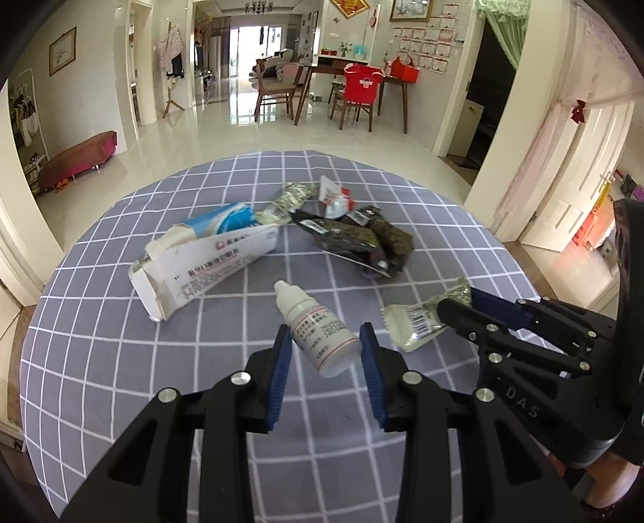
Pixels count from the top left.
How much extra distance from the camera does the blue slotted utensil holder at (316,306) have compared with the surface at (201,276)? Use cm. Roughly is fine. I don't see any blue slotted utensil holder in this image.
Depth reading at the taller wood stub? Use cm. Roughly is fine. I can't find the taller wood stub in this picture.
Does the photo show a red-and-white wrapper? Yes or no? yes
Can the camera see the patterned sachet right now? Yes or no? yes
How far is the surface at (290,203) from me, looking through this camera? Use cm. Roughly is fine. Its depth is about 23cm.
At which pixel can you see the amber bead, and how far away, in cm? I don't see any amber bead in this image.
For this image, is the surface at (364,349) less than 20cm away from the camera? Yes or no? yes
